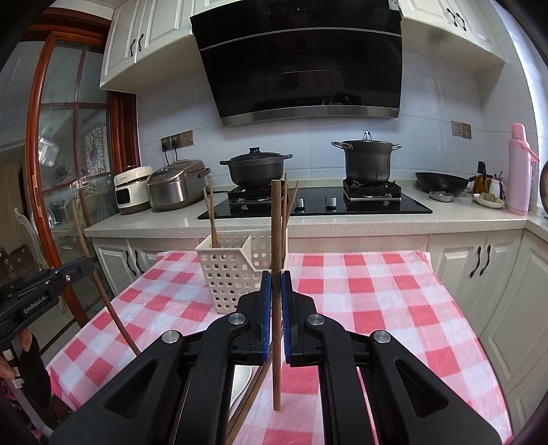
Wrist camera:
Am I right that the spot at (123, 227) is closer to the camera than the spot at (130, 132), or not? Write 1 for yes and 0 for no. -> 1
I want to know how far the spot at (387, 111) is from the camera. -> The camera is 81.7 centimetres from the spot at (387, 111).
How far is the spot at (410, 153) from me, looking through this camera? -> Approximately 94.8 centimetres.
